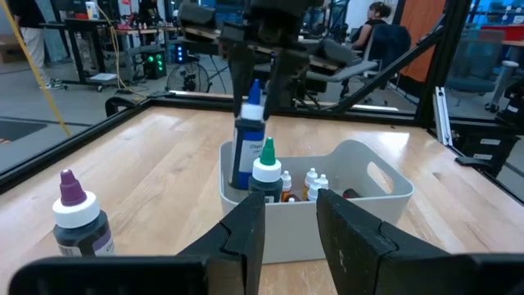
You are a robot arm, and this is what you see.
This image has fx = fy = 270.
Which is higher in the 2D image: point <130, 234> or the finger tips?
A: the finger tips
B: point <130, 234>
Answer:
A
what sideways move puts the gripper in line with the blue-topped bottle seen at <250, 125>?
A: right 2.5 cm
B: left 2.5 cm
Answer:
B
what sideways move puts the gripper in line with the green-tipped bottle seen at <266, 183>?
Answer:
Left 0.9 cm.
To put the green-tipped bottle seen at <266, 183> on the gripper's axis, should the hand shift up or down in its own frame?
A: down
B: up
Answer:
A
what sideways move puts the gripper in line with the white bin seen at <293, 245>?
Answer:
Right 1.7 cm.
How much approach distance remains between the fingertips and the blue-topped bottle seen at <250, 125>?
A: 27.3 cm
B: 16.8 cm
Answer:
B
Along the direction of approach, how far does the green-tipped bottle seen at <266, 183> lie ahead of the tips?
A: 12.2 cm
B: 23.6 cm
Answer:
A
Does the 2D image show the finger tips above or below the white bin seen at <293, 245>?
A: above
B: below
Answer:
A
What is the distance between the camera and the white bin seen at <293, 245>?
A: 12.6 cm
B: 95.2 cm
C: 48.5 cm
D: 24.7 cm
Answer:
D
